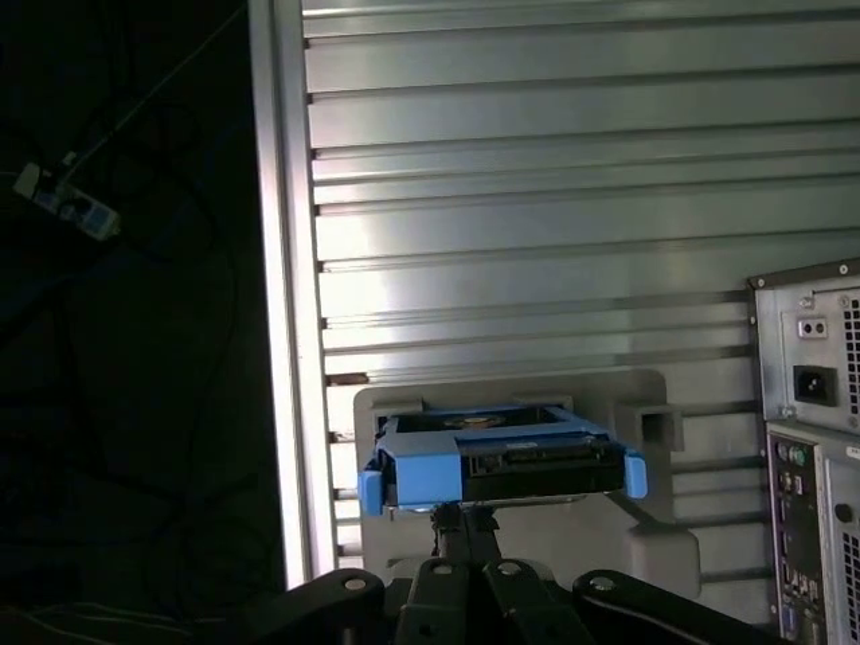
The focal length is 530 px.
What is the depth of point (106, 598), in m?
1.184
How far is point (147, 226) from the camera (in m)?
1.187
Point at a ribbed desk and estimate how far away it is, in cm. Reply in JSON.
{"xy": [538, 203], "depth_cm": 37.6}
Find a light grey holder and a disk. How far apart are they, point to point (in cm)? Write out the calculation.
Light grey holder: at (665, 543), depth ≈ 22.9 cm
Disk: at (503, 464), depth ≈ 21.7 cm
Offset across the image ≈ 8.2 cm
Depth offset = 22.9 - 21.7 = 1.2 cm
Distance = sqrt(offset across the image^2 + depth offset^2) = sqrt(8.2^2 + 1.2^2) = 8.3 cm
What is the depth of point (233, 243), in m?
1.197
